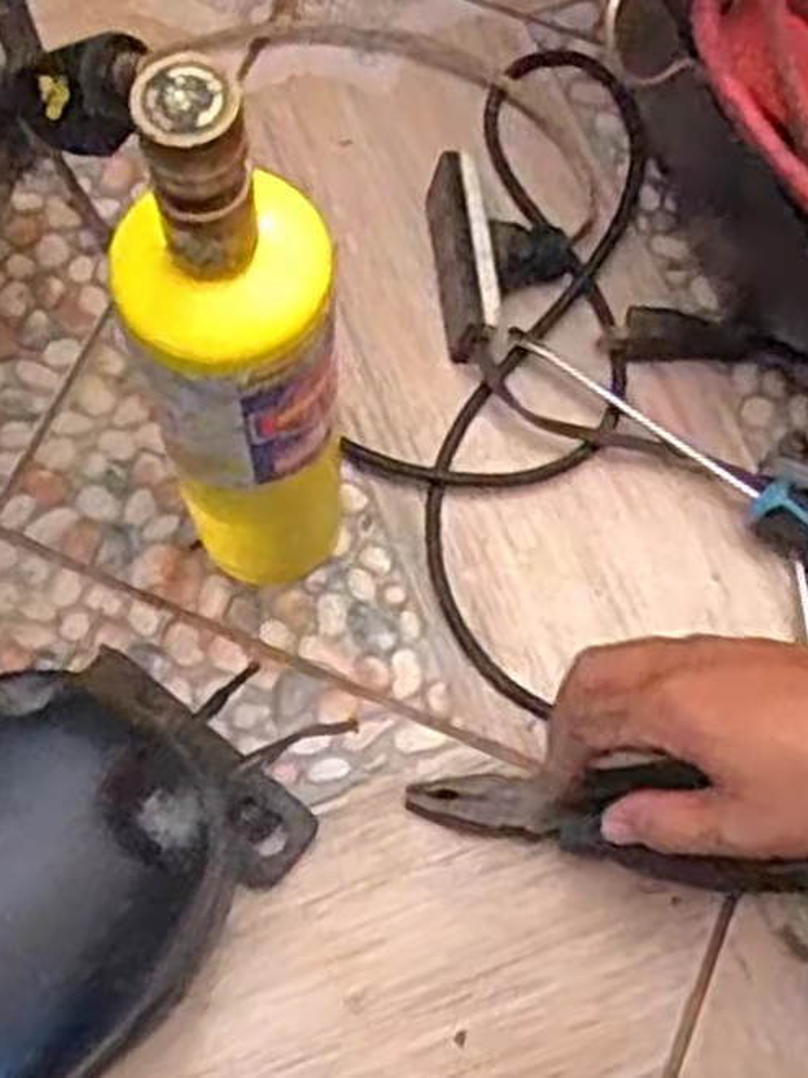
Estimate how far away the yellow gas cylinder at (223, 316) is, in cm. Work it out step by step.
Endpoints: (216, 65), (226, 574)
Actual size ≈ 19.5 cm
Apparent size = sqrt((226 - 216)^2 + (574 - 65)^2) = 509 px
Focal length ≈ 1260 px
Distance = focal length * actual size / apparent size = 1260 * 19.5 / 509 = 48.3 cm
